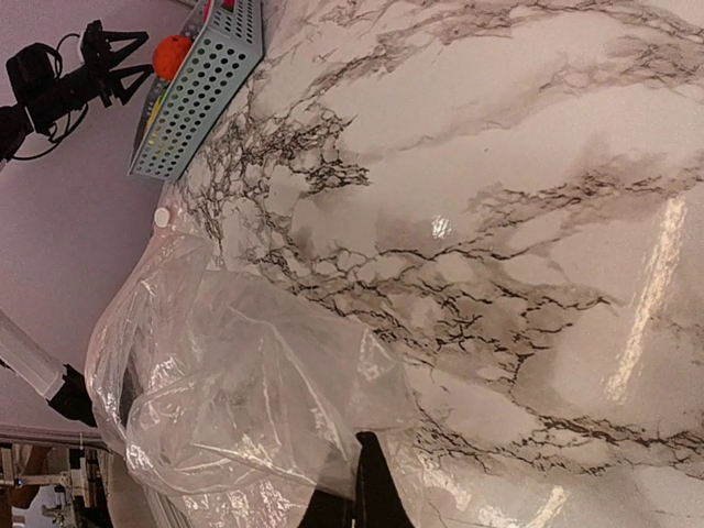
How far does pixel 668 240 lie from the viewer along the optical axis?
0.336 feet

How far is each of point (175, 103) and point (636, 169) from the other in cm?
48.0

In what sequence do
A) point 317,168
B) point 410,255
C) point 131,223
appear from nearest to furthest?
1. point 410,255
2. point 317,168
3. point 131,223

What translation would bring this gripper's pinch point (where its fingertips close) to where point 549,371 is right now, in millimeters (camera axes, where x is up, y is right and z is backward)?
(9, 80, -36)

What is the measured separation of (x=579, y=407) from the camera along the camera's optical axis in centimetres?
11.7

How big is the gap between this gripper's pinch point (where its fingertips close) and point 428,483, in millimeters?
92

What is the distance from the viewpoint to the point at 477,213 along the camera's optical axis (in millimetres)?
168

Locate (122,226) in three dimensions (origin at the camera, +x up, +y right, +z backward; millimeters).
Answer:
(70, -441, -671)

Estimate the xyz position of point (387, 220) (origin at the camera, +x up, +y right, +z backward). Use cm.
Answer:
(2.3, 2.5, -21.1)

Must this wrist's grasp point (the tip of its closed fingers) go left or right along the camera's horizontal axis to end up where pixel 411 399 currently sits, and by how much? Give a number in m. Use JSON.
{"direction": "right", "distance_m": 0.033}

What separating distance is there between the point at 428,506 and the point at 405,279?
11.6 centimetres

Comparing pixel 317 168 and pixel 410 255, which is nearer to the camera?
pixel 410 255

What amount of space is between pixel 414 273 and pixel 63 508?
13.533 ft

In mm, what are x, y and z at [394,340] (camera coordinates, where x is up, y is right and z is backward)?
(-41, 26, -191)

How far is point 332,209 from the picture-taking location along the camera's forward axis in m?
0.249

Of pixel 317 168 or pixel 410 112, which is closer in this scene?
pixel 410 112

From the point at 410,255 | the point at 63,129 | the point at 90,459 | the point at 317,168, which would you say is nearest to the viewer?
the point at 410,255

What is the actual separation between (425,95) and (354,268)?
111 mm

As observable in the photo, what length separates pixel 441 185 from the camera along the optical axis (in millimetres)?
186

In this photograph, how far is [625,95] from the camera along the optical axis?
0.119 meters

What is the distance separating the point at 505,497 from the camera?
5.03 inches

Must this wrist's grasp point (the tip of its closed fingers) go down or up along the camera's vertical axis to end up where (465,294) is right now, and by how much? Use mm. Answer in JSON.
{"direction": "up", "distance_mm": 37}

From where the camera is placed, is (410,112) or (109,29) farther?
(109,29)

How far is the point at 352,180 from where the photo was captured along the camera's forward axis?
23.9 centimetres

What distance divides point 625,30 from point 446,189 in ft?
0.406

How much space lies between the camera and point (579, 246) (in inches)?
5.11
